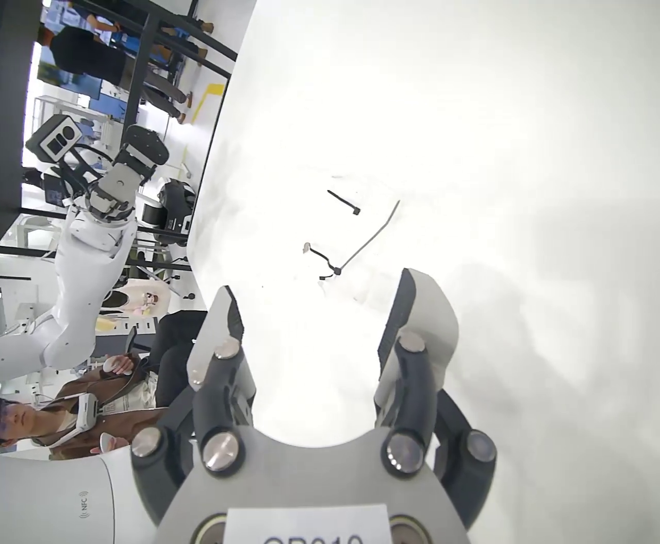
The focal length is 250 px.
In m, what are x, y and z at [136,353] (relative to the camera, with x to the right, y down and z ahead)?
(-0.845, 0.391, 1.118)

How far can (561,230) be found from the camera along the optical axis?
0.12 meters

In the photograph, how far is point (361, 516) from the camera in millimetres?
47

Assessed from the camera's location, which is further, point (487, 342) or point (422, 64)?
point (422, 64)

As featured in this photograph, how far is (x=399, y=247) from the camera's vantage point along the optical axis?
186 mm

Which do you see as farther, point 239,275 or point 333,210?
point 239,275

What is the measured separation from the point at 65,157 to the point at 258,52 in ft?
1.17

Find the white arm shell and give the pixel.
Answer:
(41, 495)

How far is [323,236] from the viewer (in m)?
0.25

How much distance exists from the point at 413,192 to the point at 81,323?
672mm

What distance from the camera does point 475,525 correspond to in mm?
131

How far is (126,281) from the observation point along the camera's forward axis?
1.73m

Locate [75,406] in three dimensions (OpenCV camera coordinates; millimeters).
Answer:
(-999, 564, 943)

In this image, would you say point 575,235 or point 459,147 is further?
point 459,147

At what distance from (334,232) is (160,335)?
1.10 meters

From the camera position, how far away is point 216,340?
9.3cm

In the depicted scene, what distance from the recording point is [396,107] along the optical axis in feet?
0.65

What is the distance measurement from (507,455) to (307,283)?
200mm
